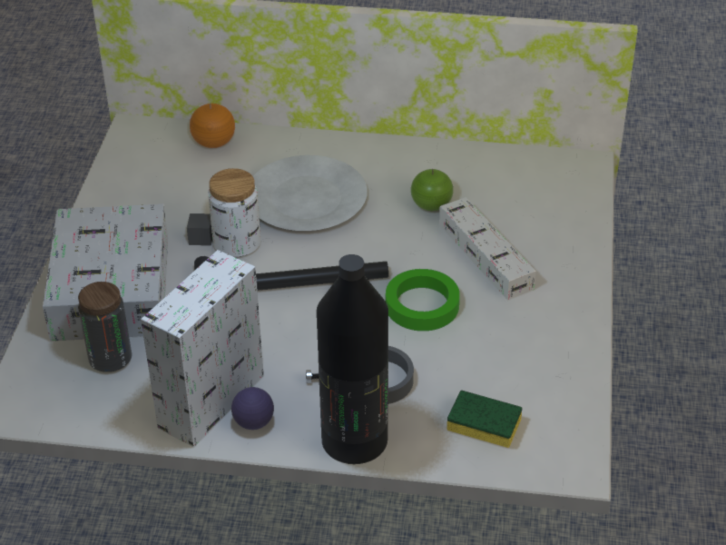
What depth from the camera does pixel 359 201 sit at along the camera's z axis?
2.213m

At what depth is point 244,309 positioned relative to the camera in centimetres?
183.1

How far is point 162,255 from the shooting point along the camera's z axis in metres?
2.068

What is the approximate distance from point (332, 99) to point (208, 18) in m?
0.244

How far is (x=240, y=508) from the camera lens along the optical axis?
2700 millimetres

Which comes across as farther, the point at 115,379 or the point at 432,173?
the point at 432,173

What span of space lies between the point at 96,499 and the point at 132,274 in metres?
0.857

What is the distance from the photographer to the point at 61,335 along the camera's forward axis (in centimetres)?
199.6

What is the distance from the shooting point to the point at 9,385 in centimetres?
193.9

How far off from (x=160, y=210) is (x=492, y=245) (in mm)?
501

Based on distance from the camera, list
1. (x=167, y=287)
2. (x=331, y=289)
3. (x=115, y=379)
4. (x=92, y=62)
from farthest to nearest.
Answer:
(x=92, y=62), (x=167, y=287), (x=115, y=379), (x=331, y=289)

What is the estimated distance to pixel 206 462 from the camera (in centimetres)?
184.3

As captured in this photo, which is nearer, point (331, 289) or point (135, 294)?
point (331, 289)

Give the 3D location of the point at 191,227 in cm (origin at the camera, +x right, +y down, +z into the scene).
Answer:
(-26.1, -6.8, 213.5)

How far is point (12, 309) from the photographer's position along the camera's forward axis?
10.243ft

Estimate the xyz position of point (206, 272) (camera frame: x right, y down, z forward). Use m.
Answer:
(-0.201, -0.001, 1.806)

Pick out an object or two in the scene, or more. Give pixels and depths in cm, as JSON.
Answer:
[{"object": "jar", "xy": [234, 212], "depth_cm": 207.0}, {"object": "bottle", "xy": [353, 366], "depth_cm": 170.7}]

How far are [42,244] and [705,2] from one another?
2.040m
